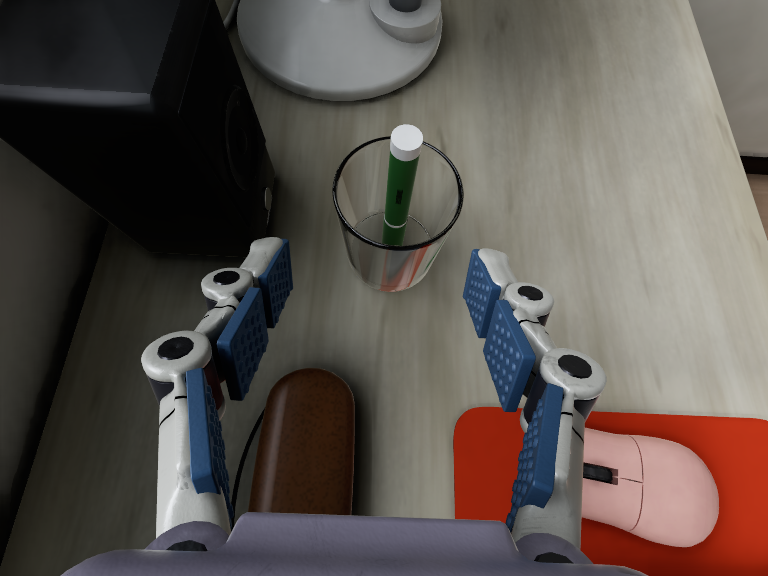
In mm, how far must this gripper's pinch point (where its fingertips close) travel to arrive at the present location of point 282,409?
136

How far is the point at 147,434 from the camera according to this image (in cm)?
26.3

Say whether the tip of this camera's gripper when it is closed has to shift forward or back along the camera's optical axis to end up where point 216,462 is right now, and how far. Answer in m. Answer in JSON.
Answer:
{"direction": "back", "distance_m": 0.070}

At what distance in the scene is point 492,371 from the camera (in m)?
0.119

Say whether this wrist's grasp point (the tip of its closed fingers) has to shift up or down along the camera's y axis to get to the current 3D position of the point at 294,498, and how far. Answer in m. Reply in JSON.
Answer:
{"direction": "down", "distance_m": 0.122}

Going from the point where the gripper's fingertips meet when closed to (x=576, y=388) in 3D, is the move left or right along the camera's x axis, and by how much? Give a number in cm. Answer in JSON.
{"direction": "right", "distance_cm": 4.6}

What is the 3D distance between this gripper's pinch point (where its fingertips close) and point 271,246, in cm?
4.1

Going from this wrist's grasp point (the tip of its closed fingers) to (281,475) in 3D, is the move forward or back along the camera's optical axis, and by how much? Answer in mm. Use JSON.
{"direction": "forward", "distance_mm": 82}

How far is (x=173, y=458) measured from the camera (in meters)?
0.073

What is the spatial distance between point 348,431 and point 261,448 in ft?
0.175

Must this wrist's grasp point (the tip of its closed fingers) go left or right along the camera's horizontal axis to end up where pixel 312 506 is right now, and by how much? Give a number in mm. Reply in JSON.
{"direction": "left", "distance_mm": 39}

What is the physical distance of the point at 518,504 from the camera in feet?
0.248

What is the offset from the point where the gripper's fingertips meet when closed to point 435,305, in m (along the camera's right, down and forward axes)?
(0.043, 0.014, 0.163)

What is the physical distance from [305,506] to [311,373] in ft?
0.249

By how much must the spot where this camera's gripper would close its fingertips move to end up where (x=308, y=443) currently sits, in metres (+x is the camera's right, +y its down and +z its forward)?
(-0.044, 0.094, 0.089)

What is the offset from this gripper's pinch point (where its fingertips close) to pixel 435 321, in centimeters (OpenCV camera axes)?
(4.2, 2.7, 15.9)

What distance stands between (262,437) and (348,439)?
53 millimetres

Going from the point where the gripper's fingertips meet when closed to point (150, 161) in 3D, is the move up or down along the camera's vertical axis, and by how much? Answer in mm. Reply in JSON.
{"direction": "up", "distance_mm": 64}

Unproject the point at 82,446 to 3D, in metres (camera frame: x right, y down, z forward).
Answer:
(-0.206, 0.108, 0.259)

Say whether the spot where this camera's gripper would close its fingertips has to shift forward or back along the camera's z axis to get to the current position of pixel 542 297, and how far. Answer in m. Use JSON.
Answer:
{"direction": "back", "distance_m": 0.022}
